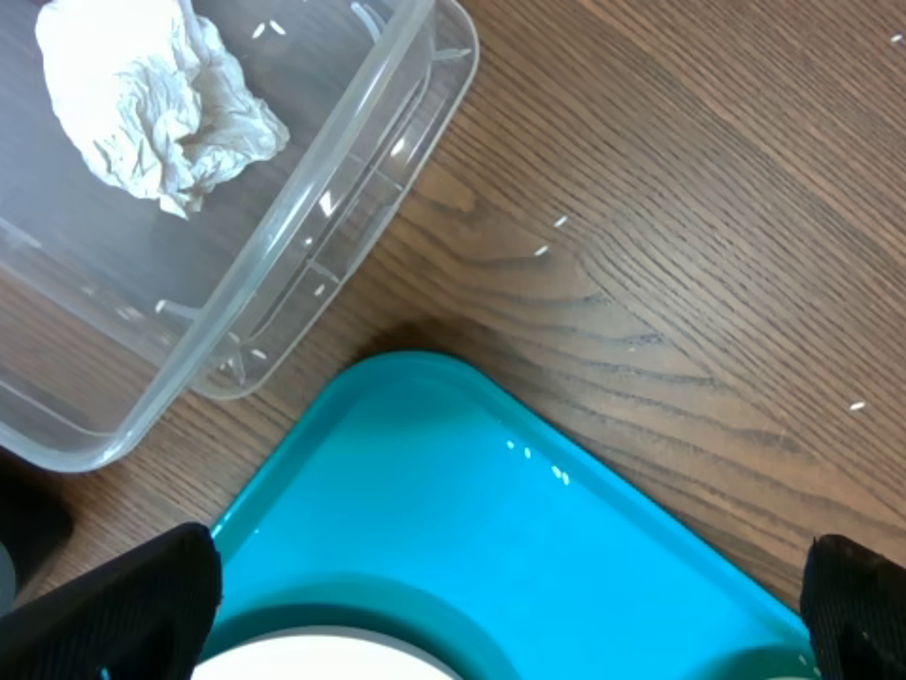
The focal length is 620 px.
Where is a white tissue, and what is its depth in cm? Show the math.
Position in the image: (168, 125)
Edges: (75, 141), (219, 38)
Size in the image = sqrt((219 - 75)^2 + (141 - 38)^2) = 177 px
Actual size ≈ 6.3 cm
Distance from the camera = focal length * actual size / size in the image = 620 * 6.3 / 177 = 22.1 cm
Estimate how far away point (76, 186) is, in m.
0.250
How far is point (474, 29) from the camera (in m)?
0.248
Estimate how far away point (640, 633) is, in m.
0.294
